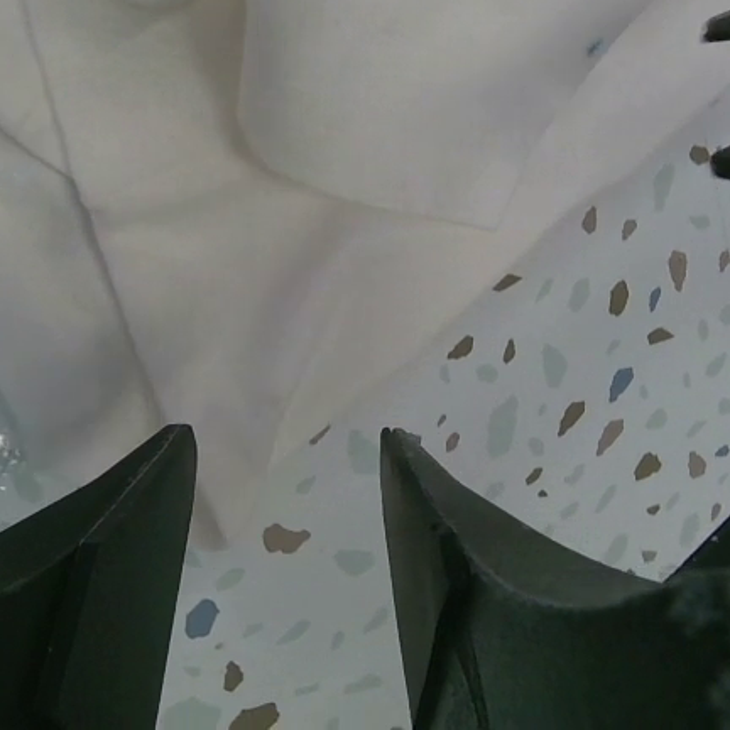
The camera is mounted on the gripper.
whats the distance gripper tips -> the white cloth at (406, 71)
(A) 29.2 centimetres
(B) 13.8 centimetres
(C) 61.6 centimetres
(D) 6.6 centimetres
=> (B) 13.8 centimetres
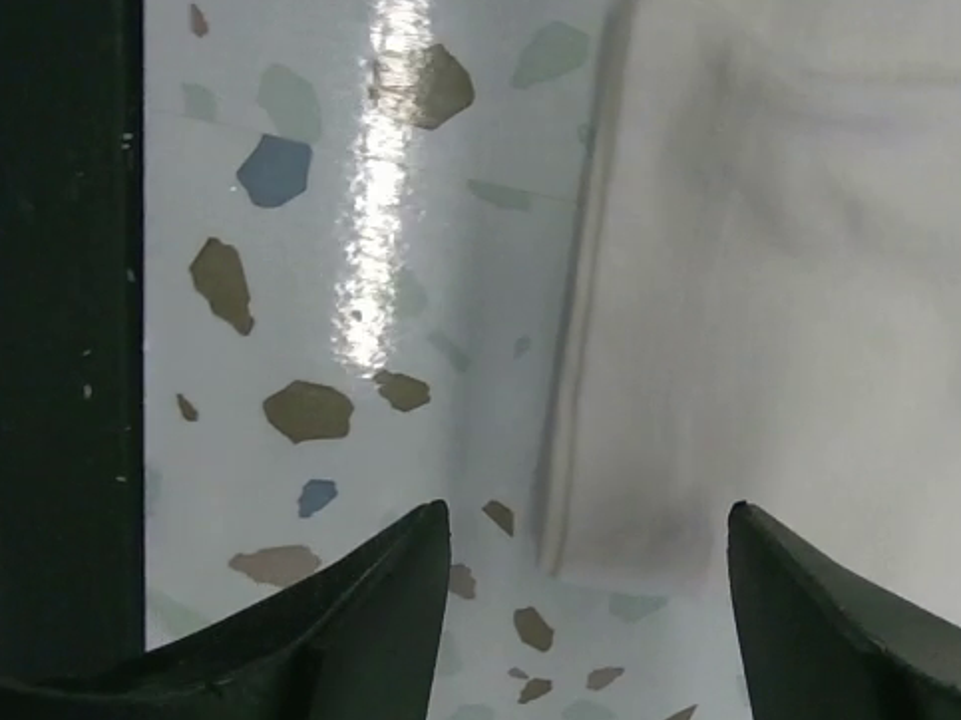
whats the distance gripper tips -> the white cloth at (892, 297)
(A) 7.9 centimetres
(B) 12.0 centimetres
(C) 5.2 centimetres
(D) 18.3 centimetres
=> (A) 7.9 centimetres
